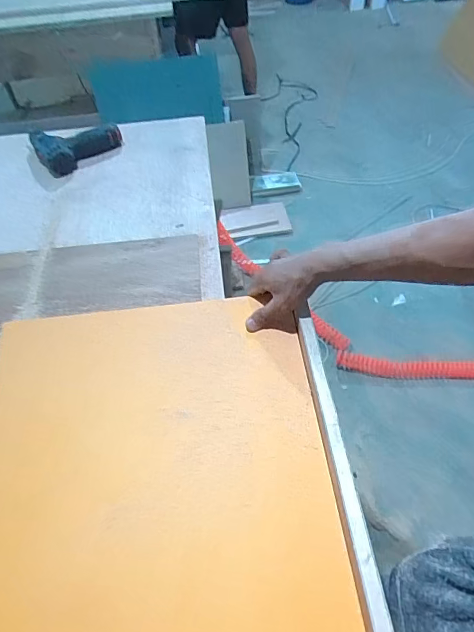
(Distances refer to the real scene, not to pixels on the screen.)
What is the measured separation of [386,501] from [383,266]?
1.007 m

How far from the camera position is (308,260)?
52.1 cm

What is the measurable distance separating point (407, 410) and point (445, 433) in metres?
0.129

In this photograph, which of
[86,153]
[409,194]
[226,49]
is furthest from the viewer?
[226,49]

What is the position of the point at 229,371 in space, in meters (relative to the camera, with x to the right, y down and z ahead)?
(-0.010, 0.075, 0.550)

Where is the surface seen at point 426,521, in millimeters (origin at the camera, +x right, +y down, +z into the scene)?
(546, 593, 1177)

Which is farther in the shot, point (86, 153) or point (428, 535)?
point (428, 535)

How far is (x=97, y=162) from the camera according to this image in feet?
3.049

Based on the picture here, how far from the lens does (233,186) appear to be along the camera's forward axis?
1995mm

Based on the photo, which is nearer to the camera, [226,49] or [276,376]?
[276,376]

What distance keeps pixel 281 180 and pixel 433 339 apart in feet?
3.694

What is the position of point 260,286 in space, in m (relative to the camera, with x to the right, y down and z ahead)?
(0.034, -0.042, 0.579)

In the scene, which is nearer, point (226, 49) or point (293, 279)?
point (293, 279)

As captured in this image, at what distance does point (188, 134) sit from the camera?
99.1 cm

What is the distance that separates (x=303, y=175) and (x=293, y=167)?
7.8 centimetres

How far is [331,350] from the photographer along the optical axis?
1529 mm

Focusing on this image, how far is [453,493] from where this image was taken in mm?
1213

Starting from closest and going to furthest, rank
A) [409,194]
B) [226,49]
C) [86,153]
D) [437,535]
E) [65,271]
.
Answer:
[65,271]
[86,153]
[437,535]
[409,194]
[226,49]

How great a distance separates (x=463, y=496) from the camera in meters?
1.206

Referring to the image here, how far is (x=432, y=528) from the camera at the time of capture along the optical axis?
1166 millimetres

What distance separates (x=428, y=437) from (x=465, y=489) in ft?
0.574

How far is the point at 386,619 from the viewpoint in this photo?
0.362m

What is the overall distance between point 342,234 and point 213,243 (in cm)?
133.2
